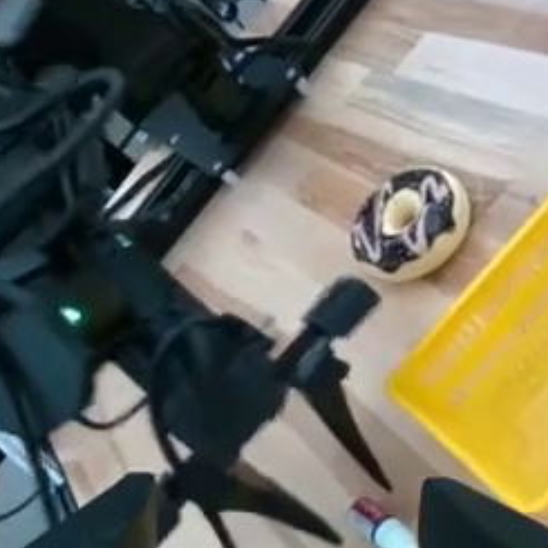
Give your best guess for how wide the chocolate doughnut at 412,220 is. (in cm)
8.1 centimeters.
